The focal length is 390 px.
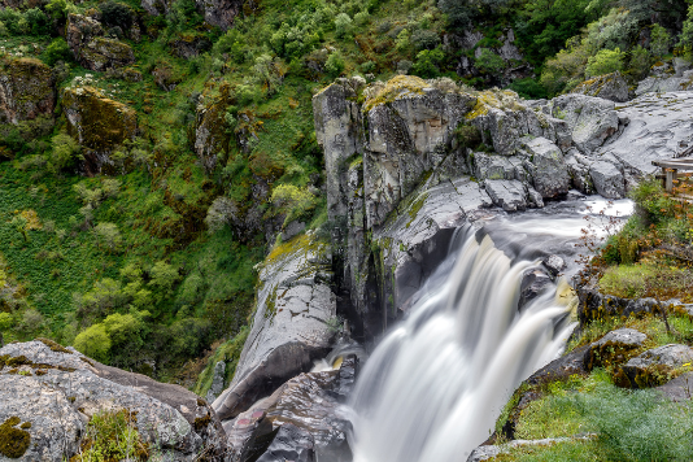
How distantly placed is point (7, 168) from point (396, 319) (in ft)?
157

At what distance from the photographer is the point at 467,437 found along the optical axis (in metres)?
9.49

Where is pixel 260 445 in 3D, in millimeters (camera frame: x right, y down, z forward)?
(-2636, 6642, 12338)

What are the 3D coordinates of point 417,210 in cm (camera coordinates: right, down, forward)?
(316, -90, 1719)

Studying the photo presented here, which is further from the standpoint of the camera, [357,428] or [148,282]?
[148,282]

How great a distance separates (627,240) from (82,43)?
58.9 m

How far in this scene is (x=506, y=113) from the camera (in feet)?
57.5

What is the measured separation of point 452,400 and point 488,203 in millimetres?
8122

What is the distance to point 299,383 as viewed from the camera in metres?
15.7

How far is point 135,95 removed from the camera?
46767mm

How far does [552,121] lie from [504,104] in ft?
7.78

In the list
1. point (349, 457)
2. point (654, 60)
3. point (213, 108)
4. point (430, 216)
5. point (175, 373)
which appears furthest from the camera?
point (213, 108)

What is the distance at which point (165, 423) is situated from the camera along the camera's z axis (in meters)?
5.97

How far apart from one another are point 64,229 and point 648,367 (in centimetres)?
4717

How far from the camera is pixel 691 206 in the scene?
820cm

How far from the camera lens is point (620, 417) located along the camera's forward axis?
3129mm

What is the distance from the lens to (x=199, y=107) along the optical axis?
132 feet

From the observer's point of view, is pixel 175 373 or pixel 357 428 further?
pixel 175 373

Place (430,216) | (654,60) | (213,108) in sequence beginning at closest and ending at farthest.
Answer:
(430,216)
(654,60)
(213,108)

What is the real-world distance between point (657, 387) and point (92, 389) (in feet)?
25.2

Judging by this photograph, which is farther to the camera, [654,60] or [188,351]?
[188,351]

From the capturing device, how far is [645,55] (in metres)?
23.5

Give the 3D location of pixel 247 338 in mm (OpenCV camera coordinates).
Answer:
(-5495, 5982, 22339)
